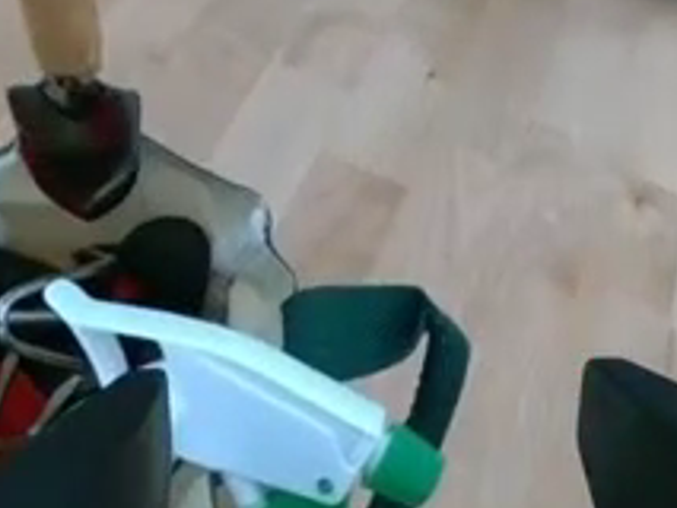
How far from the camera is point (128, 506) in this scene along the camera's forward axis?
3.39 inches

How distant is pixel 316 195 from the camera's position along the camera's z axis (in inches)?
19.71

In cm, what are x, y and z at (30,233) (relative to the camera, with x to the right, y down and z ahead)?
(-8.6, -0.6, 28.2)

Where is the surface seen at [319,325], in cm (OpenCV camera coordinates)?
(-0.5, 1.8, 26.6)

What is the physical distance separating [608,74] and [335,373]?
1.382 ft

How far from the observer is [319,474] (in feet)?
0.713

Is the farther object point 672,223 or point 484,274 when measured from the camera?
point 672,223

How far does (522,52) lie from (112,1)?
0.800ft

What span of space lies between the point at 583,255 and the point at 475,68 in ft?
0.460

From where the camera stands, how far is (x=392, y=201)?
51.3 cm

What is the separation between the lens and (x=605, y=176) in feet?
1.857

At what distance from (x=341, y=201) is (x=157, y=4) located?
6.46 inches

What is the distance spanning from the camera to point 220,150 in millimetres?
503

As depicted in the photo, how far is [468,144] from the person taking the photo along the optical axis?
555 millimetres

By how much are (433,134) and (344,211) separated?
0.084 m

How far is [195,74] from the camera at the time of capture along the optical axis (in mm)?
535

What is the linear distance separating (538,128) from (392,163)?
9.9cm

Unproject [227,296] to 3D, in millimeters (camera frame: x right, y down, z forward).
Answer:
(-31, 12, 282)

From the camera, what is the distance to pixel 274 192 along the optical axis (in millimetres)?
494
